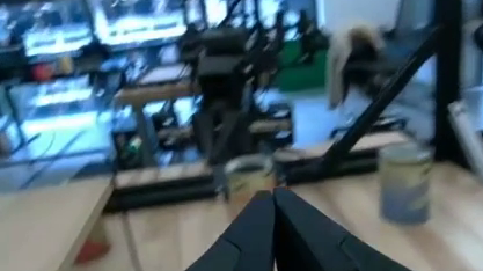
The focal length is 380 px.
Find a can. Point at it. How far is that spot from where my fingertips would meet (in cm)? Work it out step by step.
Where the fingertips would meet: at (270, 204), depth ≈ 11.0 cm
Can: at (405, 158), depth ≈ 48.2 cm
Ahead = object depth - fingertip depth = 48.2 - 11.0 = 37.2 cm
Right of the fingertips ≈ 21.0 cm
Down from the fingertips ≈ 0.6 cm
Distance = √(ahead² + right² + down²) = √(37.2² + 21.0² + 0.6²) = 42.7 cm
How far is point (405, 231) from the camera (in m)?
0.496
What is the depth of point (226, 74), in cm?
46.2
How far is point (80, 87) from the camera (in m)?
3.654
